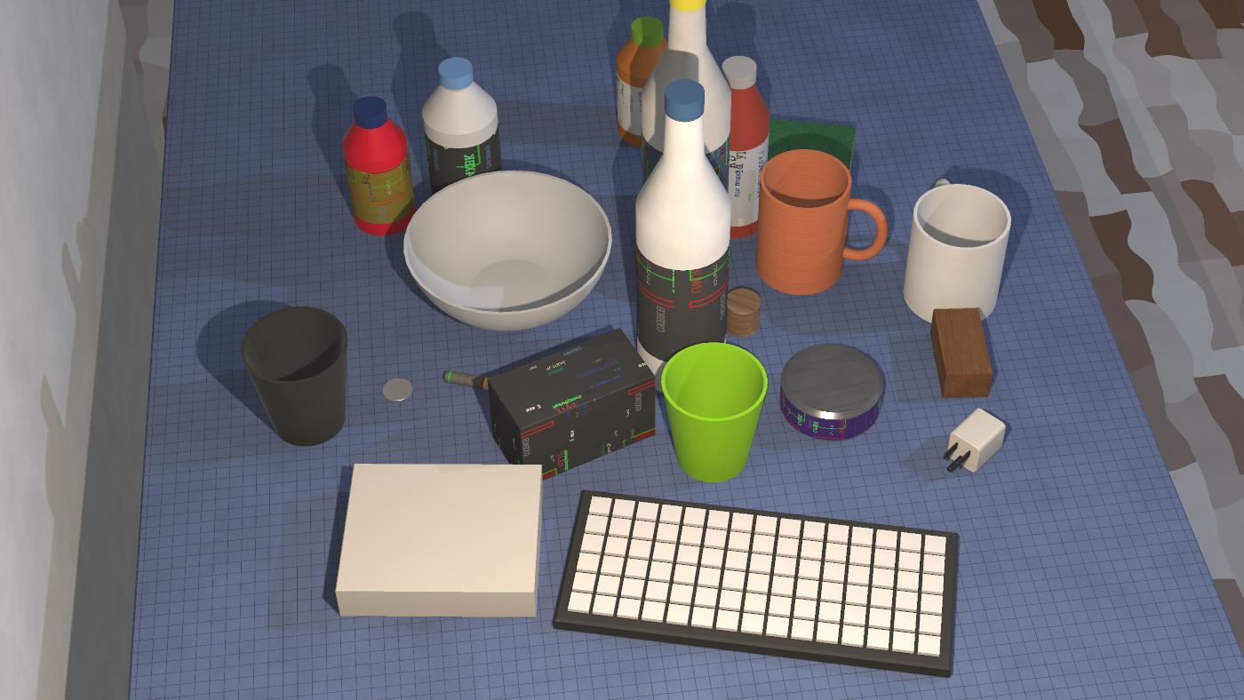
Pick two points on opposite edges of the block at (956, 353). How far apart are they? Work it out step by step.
Actual size ~ 4.6 cm
Opposite edges: (935, 357), (987, 348)
Size in the image = sqrt((987 - 935)**2 + (357 - 348)**2) = 53 px
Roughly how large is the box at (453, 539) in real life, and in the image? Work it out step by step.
Actual size ~ 15.3 cm
Opposite edges: (343, 539), (540, 540)
Size in the image = sqrt((540 - 343)**2 + (540 - 539)**2) = 197 px
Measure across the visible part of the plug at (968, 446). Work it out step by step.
Actual size ~ 5.7 cm
Opposite edges: (947, 468), (996, 419)
Size in the image = sqrt((996 - 947)**2 + (468 - 419)**2) = 69 px
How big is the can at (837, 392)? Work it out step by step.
Actual size ~ 8.4 cm
Opposite edges: (780, 392), (881, 392)
Size in the image = 881 - 780 = 101 px
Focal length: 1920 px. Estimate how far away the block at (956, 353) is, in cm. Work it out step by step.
Depth = focal length * actual size / size in the image = 1920 * 4.6 / 53 = 166.6 cm
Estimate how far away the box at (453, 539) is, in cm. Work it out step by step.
Depth = focal length * actual size / size in the image = 1920 * 15.3 / 197 = 149.1 cm
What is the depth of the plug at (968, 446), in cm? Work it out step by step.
Depth = focal length * actual size / size in the image = 1920 * 5.7 / 69 = 158.6 cm
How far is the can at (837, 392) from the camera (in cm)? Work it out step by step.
Depth = focal length * actual size / size in the image = 1920 * 8.4 / 101 = 159.7 cm
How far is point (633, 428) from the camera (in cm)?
158.5
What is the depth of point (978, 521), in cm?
154.0
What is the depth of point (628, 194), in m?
1.81
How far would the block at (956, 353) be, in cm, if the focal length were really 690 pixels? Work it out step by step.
Depth = focal length * actual size / size in the image = 690 * 4.6 / 53 = 59.9 cm
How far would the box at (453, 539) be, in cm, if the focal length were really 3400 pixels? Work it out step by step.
Depth = focal length * actual size / size in the image = 3400 * 15.3 / 197 = 264.1 cm
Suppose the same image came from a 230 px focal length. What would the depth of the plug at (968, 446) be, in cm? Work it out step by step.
Depth = focal length * actual size / size in the image = 230 * 5.7 / 69 = 19.0 cm
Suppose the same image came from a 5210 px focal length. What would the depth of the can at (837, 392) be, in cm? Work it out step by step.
Depth = focal length * actual size / size in the image = 5210 * 8.4 / 101 = 433.3 cm
